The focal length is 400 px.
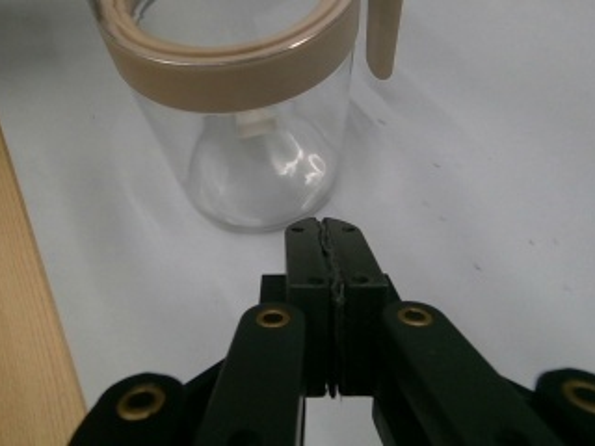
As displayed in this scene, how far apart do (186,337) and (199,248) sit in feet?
0.129

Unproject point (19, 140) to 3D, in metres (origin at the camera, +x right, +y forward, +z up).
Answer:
(-0.148, 0.208, 0.044)

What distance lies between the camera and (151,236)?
0.181m

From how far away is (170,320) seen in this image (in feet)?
0.532

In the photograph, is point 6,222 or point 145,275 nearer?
point 145,275

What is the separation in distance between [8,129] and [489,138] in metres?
0.251

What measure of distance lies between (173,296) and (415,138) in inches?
5.39

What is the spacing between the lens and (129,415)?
2.08 inches

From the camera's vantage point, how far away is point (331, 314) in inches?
3.13

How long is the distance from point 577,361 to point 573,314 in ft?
0.058

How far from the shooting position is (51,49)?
0.797 feet

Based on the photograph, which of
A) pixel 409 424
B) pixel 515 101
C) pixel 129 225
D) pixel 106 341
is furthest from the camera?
pixel 515 101

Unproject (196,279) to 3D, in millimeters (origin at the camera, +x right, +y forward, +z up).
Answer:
(-43, 171, -24)

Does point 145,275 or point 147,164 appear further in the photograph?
point 147,164

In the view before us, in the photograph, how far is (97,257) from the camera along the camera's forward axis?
0.176 m

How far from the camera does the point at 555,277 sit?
6.54 inches

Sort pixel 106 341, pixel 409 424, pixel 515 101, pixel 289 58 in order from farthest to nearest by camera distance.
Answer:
pixel 515 101, pixel 106 341, pixel 289 58, pixel 409 424

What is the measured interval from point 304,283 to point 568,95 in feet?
0.677

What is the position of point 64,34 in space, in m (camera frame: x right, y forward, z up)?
(-0.148, 0.249, 0.119)

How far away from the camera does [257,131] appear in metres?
0.119

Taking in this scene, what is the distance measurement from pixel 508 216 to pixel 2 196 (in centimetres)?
24.7

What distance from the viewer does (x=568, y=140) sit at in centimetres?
19.8
